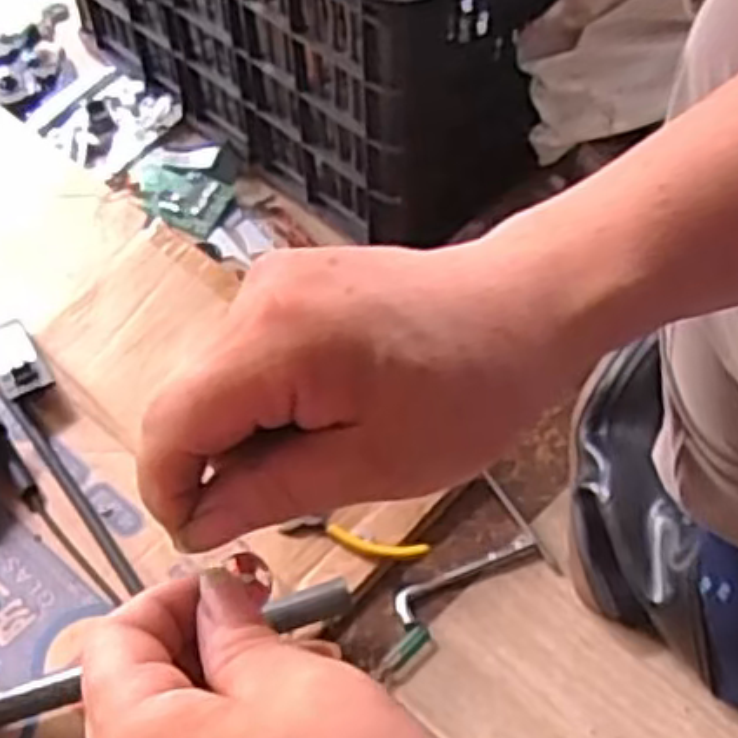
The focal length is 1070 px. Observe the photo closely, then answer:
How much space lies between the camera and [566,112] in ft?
2.764

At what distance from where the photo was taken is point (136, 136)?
42.76 inches

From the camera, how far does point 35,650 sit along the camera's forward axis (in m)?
0.776

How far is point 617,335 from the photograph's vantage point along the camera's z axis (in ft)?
1.005

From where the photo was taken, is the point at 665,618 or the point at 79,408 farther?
the point at 79,408

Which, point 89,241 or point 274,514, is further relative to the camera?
point 89,241

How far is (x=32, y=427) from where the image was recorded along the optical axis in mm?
874

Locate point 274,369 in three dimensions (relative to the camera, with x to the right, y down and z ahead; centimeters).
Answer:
(-2.4, 0.1, 26.8)

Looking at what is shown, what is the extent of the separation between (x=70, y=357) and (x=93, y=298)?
5.9cm

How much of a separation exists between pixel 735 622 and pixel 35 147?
0.780 m

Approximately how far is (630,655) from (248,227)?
52.4 centimetres

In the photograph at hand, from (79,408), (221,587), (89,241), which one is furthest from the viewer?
(89,241)

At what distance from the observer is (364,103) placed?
874 millimetres

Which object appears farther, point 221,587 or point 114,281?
point 114,281

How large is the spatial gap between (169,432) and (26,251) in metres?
0.761

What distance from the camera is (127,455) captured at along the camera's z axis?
0.863 meters

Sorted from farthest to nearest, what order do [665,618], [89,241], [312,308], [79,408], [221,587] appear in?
[89,241], [79,408], [665,618], [221,587], [312,308]

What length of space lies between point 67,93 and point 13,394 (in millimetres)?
382

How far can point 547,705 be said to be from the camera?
2.449ft

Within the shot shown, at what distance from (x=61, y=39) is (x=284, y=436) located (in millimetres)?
1025

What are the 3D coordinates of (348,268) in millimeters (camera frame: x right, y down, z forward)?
(-5, -25, 282)

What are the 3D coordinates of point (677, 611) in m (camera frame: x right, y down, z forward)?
(0.211, 0.167, 0.724)

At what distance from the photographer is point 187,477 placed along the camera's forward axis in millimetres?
283
